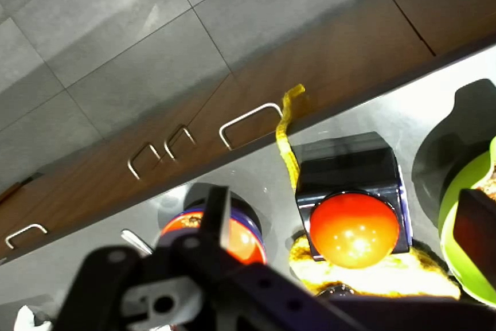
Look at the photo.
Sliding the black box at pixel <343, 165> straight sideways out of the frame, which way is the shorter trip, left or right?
right
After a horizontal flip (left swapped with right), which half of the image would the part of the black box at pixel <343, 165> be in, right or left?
left
